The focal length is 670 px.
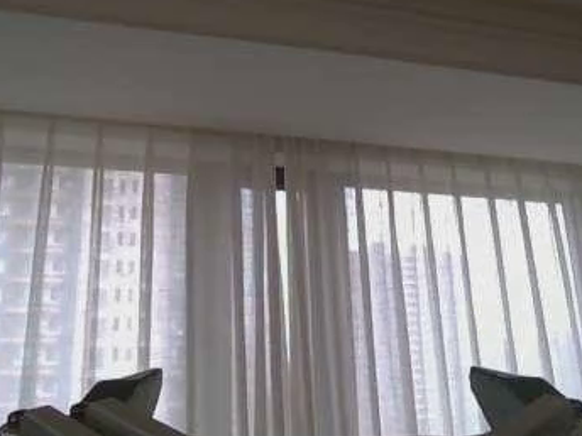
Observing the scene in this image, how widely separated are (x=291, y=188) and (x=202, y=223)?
0.439 m

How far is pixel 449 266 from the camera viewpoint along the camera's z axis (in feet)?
9.783

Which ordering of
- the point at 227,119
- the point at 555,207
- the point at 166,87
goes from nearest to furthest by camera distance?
the point at 166,87
the point at 227,119
the point at 555,207

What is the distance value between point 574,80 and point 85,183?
6.040 ft

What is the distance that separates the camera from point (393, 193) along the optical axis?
3023 mm

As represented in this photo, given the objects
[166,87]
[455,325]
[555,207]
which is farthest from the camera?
[555,207]

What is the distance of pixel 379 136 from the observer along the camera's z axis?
2.759 metres

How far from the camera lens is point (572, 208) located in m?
3.288

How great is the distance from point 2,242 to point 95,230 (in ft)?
1.102

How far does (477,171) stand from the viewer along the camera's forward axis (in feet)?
10.463

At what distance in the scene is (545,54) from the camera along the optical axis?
2.308m

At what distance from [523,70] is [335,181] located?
0.977 m

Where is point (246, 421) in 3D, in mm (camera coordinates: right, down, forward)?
(-169, 769, 2504)

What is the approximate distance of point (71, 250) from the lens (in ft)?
8.237

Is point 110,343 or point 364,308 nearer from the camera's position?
point 110,343

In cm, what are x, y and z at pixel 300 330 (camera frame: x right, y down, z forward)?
(3.8, 45.3, 269.0)

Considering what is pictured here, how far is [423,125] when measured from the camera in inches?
104.68

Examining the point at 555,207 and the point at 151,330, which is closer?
the point at 151,330

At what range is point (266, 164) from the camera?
2875 millimetres

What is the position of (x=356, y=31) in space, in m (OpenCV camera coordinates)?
(0.206, -0.591, 2.115)

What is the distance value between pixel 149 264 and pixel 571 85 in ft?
5.465

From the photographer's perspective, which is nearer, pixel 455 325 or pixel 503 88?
pixel 503 88

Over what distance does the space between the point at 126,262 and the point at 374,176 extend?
117.3cm
